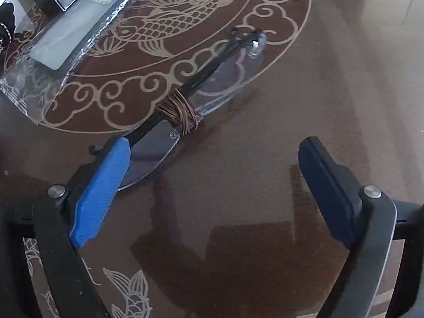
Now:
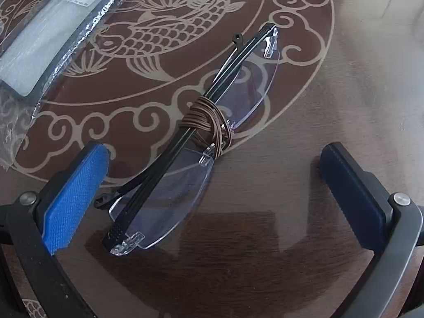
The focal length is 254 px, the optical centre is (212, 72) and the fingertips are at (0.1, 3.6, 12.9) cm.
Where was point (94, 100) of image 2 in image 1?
[112, 72]
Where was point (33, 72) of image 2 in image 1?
[63, 52]
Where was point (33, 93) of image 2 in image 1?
[62, 67]
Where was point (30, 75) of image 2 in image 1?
[61, 54]
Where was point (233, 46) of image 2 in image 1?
[221, 31]
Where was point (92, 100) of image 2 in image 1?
[110, 72]
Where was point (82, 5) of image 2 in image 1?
[103, 3]
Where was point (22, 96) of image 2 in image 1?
[54, 70]
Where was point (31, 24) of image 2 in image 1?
[62, 18]
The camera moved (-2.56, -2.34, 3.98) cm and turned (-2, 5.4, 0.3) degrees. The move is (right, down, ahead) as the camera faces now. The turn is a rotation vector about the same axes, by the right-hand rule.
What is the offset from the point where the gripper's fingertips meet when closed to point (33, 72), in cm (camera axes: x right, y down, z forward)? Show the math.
Match in image 1: (63, 52)
Lens distortion: too large to triangulate
Depth by eye: about 14.5 cm
Right of the camera: about -12.4 cm
Down from the camera: about 0.1 cm
Offset = (right, down, depth) - fingertips = (-12.4, 0.1, 14.5) - (0.1, 3.6, 12.9) = (-12.5, -3.5, 1.6) cm
Would closing now pinch that exact spot? no
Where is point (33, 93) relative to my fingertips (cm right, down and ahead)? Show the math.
Match in image 1: (62, 67)
Lens distortion: too large to triangulate
Depth by eye: about 13.7 cm
Right of the camera: about -11.8 cm
Down from the camera: about 1.4 cm
Offset = (right, down, depth) - fingertips = (-11.8, 1.4, 13.7) - (0.1, 3.6, 12.9) = (-11.9, -2.2, 0.8) cm
Would closing now pinch that exact spot? no
